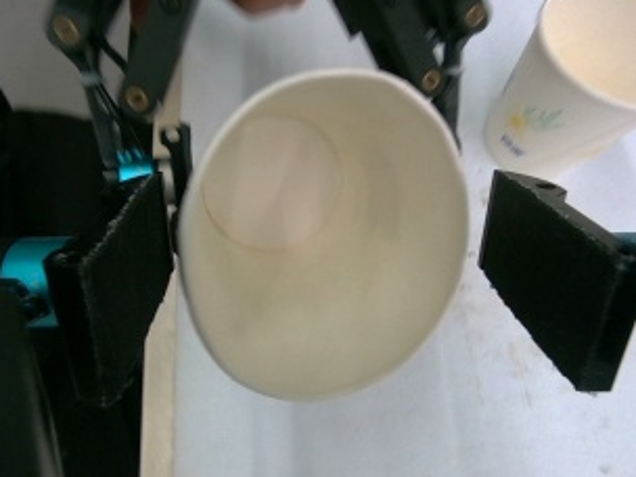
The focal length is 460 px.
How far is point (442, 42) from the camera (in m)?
0.142
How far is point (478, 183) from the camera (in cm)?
25.6
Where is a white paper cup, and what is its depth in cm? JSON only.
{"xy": [609, 70], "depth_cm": 22.7}
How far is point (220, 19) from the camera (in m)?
0.295
